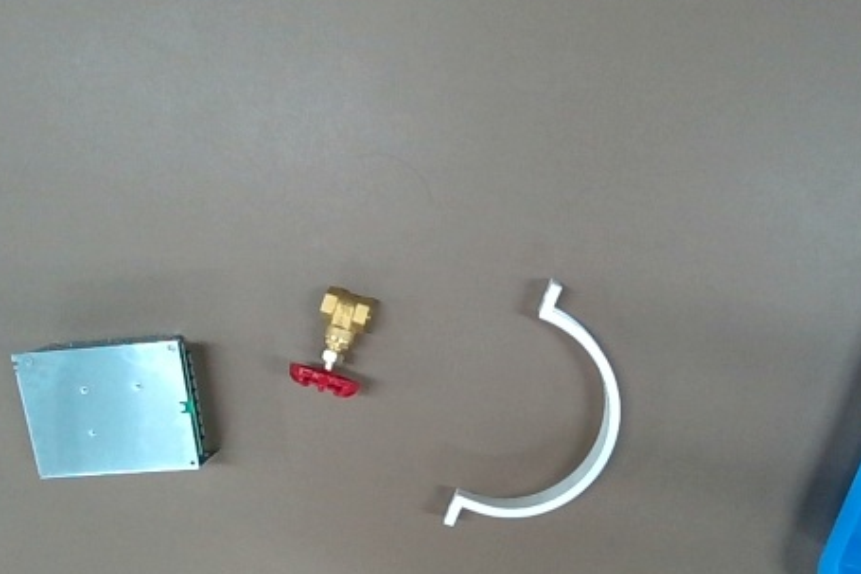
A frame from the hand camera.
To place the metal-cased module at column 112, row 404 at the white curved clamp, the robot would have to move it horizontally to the right in the image.
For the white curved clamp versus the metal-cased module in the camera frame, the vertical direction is down.
